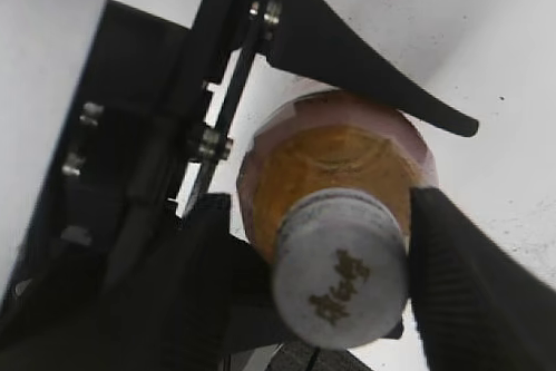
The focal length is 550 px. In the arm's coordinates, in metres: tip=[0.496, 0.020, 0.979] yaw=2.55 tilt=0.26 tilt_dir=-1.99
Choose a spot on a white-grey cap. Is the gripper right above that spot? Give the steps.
White-grey cap: pixel (338, 279)
Where the gripper would land: (321, 233)
Error right in the picture: about 0.003 m
Error up in the picture: about -0.005 m
Picture right, in the arm's axes = (cos(yaw), sin(yaw)) = (cos(2.55), sin(2.55)) = (-0.830, 0.558)
Picture up, in the arm's axes = (-sin(yaw), cos(yaw)) = (-0.558, -0.830)
Move = error right * picture right + error up * picture up = 0.003 * (-0.830, 0.558) + (-0.005) * (-0.558, -0.830) = (0.000, 0.006) m
Target = tip + move = (0.496, 0.020) + (0.000, 0.006) = (0.496, 0.026) m
Length of the move = sqrt(0.000^2 + 0.006^2) = 0.006 m
Lined up (within 0.02 m)? 0.006 < 0.02, so yes
